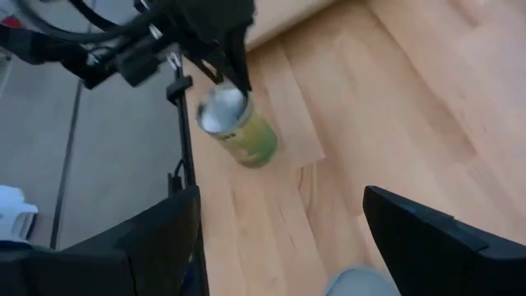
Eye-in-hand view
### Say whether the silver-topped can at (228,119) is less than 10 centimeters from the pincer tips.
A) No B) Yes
A)

